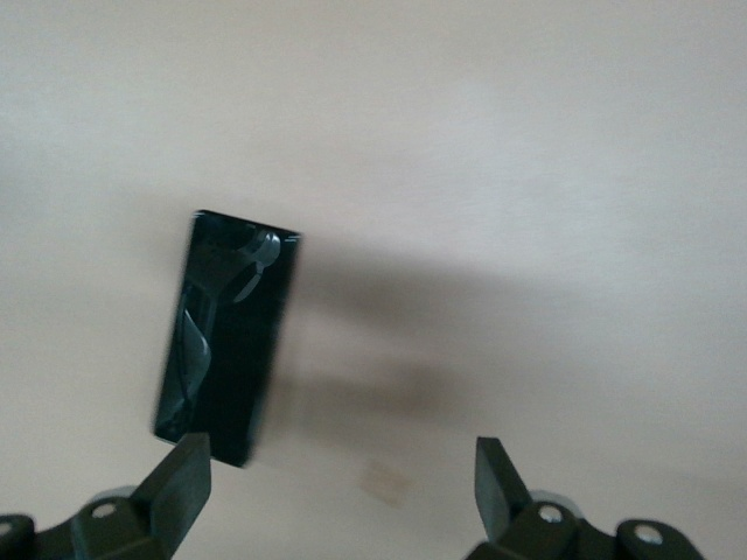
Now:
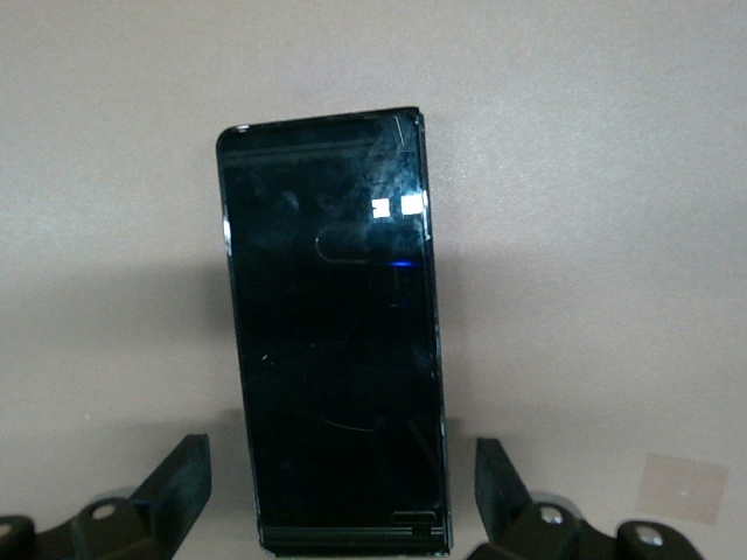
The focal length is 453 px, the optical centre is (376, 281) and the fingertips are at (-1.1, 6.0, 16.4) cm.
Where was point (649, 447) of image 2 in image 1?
[373, 456]
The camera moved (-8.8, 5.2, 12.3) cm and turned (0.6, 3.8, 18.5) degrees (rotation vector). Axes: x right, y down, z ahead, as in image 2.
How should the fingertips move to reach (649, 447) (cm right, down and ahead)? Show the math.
Same point in image 1: (373, 456)
Lens distortion: small
With the camera's turn undone = (373, 456) rotated by (-0.6, -3.8, -18.5) degrees = (400, 458)
Parallax in x = 400 − 649 = -249 px
Pixels from centre = 400 − 376 = 24 px
Depth = (focal length × move right − pixels from centre × move ahead) ÷ parallax = (453 × (-8.8) − 24 × 12.3) ÷ (-249) = (-3986.4 − 295.2) ÷ (-249) = -4281.6 ÷ (-249) = 17.2 cm
Right of the camera ≈ 10.5 cm
Down from the camera ≈ 6.4 cm
Offset = (right, down, depth) − fingertips = (10.5, 6.4, 17.2) − (-1.1, 6.0, 16.4) = (11.6, 0.4, 0.8) cm
Between the fingers? no
